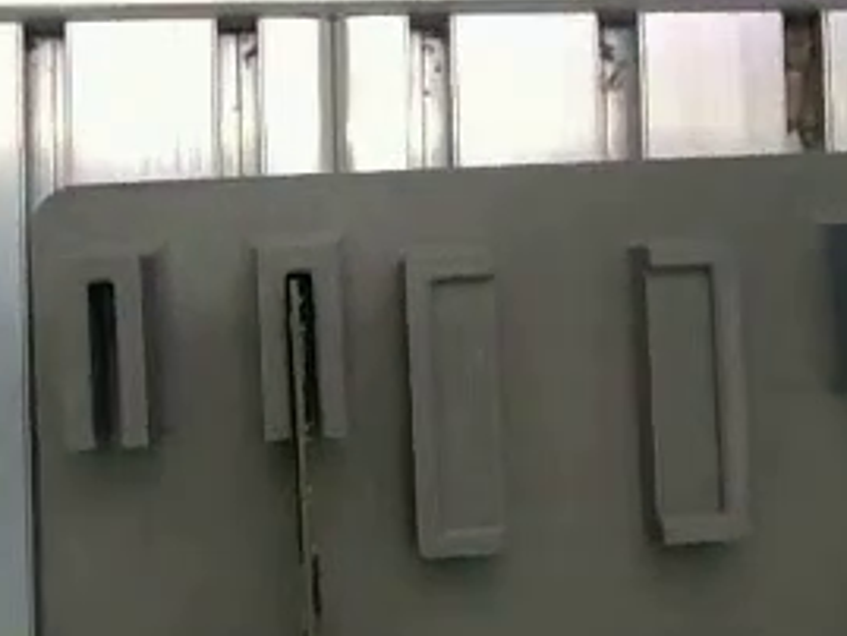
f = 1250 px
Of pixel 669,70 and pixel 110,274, pixel 110,274 is higher.
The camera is 10.2 inches above the tabletop.
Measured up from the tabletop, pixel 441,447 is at 0.7 inches.
